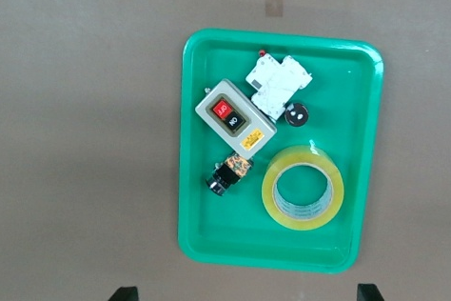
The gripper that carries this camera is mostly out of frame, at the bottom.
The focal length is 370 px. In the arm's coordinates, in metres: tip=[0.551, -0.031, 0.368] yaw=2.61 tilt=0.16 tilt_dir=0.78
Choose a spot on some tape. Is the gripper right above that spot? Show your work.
Tape: at (303, 190)
Spot straight below the gripper: (276, 133)
Offset right in the image ≈ 0.038 m
Offset up in the image ≈ -0.087 m
Image right, in the arm's axes = (cos(yaw), sin(yaw)) = (cos(2.61), sin(2.61)) = (-0.862, 0.507)
Image up, in the arm's axes = (-sin(yaw), cos(yaw)) = (-0.507, -0.862)
Move = offset right × image right + offset up × image up = 0.038 × (-0.862, 0.507) + (-0.087) × (-0.507, -0.862) = (0.011, 0.094) m
Goal = tip + move = (0.551, -0.031) + (0.011, 0.094) = (0.562, 0.063) m
Distance to move = √(0.011² + 0.094²) = 0.095 m
Lined up (within 0.02 m)? 0.095 ≥ 0.02, so no
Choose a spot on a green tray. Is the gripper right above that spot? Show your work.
Green tray: at (204, 234)
Spot straight below the gripper: (276, 133)
Offset right in the image ≈ -0.113 m
Offset up in the image ≈ -0.156 m
Image right, in the arm's axes = (cos(yaw), sin(yaw)) = (cos(2.61), sin(2.61)) = (-0.862, 0.507)
Image up, in the arm's axes = (-sin(yaw), cos(yaw)) = (-0.507, -0.862)
Move = offset right × image right + offset up × image up = -0.113 × (-0.862, 0.507) + (-0.156) × (-0.507, -0.862) = (0.176, 0.077) m
Goal = tip + move = (0.551, -0.031) + (0.176, 0.077) = (0.727, 0.046) m
Distance to move = √(0.176² + 0.077²) = 0.192 m
Lined up (within 0.02 m)? 0.192 ≥ 0.02, so no
